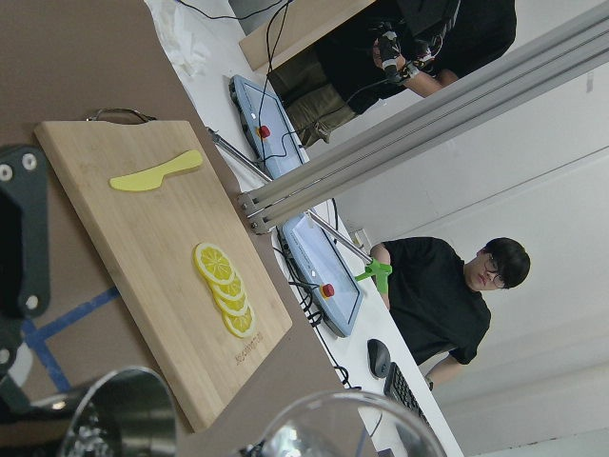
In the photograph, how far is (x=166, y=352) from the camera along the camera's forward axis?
42.0 centimetres

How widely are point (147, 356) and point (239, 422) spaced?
0.459 feet

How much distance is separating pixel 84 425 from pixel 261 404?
41.8cm

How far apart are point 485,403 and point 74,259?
2.476 m

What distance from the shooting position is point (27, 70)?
435mm

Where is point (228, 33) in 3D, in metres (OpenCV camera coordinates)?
(-0.213, -0.537, 1.222)

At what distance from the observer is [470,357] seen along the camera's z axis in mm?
1943

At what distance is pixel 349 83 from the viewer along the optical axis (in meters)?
1.546

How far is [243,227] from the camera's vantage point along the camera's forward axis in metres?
0.628

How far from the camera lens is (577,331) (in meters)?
2.426

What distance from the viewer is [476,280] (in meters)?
1.821

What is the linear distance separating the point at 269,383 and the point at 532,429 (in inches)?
78.00

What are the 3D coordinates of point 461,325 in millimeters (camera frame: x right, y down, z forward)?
(654, 411, 1842)

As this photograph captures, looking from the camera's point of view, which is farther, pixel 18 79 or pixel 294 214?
pixel 294 214

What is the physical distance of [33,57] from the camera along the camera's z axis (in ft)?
1.474

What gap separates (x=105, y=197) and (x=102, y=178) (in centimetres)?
2.2

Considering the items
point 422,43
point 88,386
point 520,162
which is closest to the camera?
point 88,386

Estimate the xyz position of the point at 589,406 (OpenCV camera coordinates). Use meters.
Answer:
(1.306, 0.824, 2.013)

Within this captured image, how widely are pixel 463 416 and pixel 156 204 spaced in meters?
2.358

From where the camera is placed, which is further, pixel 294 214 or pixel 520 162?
pixel 520 162

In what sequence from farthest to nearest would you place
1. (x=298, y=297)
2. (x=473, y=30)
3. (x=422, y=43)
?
(x=473, y=30) → (x=422, y=43) → (x=298, y=297)

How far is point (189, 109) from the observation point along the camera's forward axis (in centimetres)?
67.0
